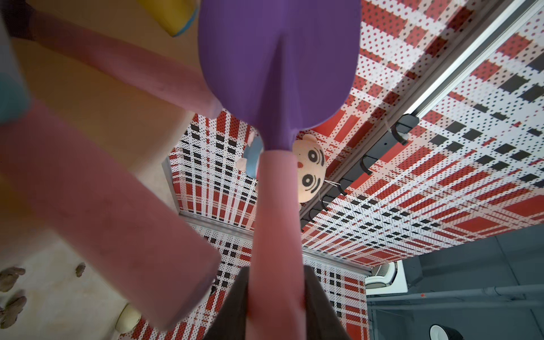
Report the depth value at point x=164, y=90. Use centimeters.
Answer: around 11 centimeters
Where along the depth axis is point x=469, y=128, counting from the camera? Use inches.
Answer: around 13 inches
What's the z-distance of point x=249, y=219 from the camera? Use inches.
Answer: around 32 inches
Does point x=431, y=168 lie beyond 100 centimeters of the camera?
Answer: no
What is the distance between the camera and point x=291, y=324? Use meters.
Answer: around 0.07 meters
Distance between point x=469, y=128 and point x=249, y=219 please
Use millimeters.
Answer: around 703 millimeters
